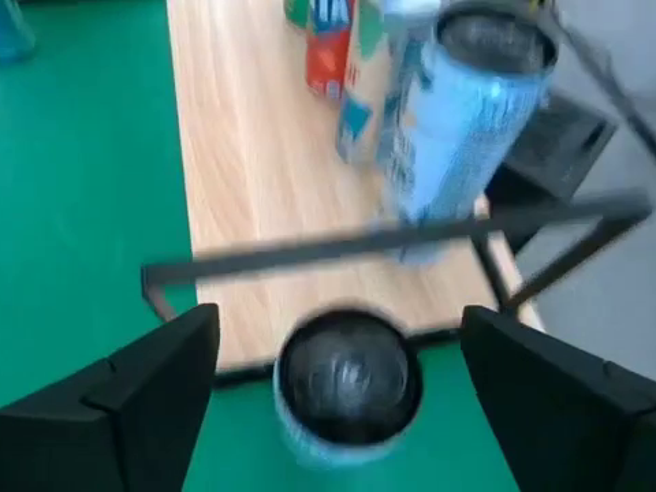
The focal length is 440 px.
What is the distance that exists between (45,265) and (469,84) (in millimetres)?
327

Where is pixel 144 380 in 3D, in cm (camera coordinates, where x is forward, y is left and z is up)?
(6.5, 2.8, -2.1)

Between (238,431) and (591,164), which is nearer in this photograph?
(238,431)

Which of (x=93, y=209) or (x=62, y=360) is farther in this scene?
(x=93, y=209)

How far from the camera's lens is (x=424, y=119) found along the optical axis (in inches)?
8.25

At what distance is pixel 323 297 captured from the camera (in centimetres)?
29.3

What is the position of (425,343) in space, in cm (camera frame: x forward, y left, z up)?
(32.9, -7.1, -7.2)

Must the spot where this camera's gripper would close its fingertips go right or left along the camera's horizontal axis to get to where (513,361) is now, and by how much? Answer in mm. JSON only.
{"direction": "right", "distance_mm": 31}

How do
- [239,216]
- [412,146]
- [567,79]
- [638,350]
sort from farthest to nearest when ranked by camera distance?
[567,79], [638,350], [239,216], [412,146]

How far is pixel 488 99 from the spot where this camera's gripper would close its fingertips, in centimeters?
12.7

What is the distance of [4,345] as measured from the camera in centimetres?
30.1

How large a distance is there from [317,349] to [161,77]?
0.385m

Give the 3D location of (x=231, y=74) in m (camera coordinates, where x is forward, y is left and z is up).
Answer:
(0.388, 0.086, 0.152)

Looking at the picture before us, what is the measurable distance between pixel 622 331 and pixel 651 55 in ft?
4.398

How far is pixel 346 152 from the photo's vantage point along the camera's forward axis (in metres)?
0.340

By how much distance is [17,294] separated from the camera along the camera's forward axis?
1.047 feet

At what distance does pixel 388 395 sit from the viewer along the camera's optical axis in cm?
15.7

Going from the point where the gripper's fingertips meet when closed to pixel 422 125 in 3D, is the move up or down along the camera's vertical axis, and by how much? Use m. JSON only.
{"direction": "up", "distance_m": 0.076}

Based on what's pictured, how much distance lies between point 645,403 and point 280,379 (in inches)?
4.56

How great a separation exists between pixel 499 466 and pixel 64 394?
0.309 meters

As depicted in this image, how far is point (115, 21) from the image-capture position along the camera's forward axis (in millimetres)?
476

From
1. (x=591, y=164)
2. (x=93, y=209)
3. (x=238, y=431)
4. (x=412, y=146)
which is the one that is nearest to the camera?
(x=412, y=146)

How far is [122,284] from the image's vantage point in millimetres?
332

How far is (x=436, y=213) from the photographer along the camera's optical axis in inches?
9.94

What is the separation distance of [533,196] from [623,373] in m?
0.797

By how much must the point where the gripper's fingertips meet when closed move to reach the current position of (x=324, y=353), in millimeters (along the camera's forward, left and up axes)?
(54, 5, -20)

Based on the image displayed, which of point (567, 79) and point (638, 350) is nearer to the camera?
point (638, 350)
